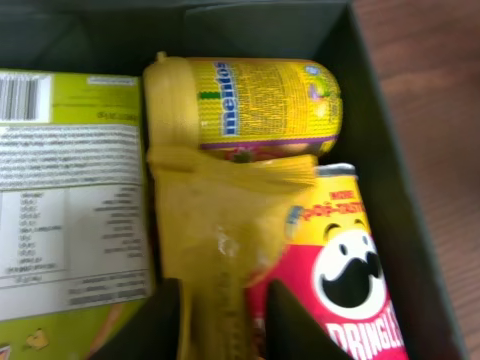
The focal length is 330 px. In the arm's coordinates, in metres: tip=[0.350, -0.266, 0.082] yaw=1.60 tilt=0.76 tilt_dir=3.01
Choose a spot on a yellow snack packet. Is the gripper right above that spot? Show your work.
Yellow snack packet: at (225, 200)
Where the gripper would land: (218, 295)
Gap right in the image: about 0.001 m
Gap up in the image: about 0.028 m
Image right, in the arm's axes = (cos(yaw), sin(yaw)) = (cos(1.60), sin(1.60)) = (-0.029, 1.000)
Image up, in the arm's axes = (-sin(yaw), cos(yaw)) = (-1.000, -0.029)
Move = gap right * image right + gap up * image up = 0.001 * (-0.029, 1.000) + 0.028 * (-1.000, -0.029) = (-0.028, 0.000) m
New position = tip + move = (0.350, -0.266) + (-0.028, 0.000) = (0.322, -0.266) m
Length of the move = sqrt((-0.028)^2 + 0.000^2) = 0.028 m
Lined up (within 0.02 m)? 0.028 >= 0.02, so no
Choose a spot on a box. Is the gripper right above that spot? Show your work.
Box: at (99, 36)
Where the gripper would land: (218, 295)
Gap right in the image: about -0.049 m
Gap up in the image: about 0.099 m
Image right, in the arm's axes = (cos(yaw), sin(yaw)) = (cos(1.60), sin(1.60)) = (-0.029, 1.000)
Image up, in the arm's axes = (-sin(yaw), cos(yaw)) = (-1.000, -0.029)
Move = gap right * image right + gap up * image up = -0.049 * (-0.029, 1.000) + 0.099 * (-1.000, -0.029) = (-0.098, -0.052) m
New position = tip + move = (0.350, -0.266) + (-0.098, -0.052) = (0.252, -0.318) m
Length of the move = sqrt((-0.098)^2 + (-0.052)^2) = 0.111 m
Lined up (within 0.02 m)? 0.111 >= 0.02, so no
